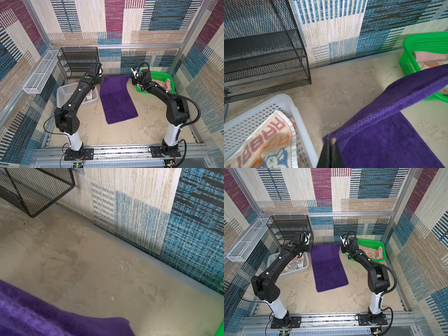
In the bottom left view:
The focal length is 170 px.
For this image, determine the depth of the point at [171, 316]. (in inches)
11.9in
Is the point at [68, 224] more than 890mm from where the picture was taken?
no
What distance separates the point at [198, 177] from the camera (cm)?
24.9cm
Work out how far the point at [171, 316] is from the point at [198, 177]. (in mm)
224mm
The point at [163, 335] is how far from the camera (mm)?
285mm
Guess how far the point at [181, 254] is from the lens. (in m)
0.358m
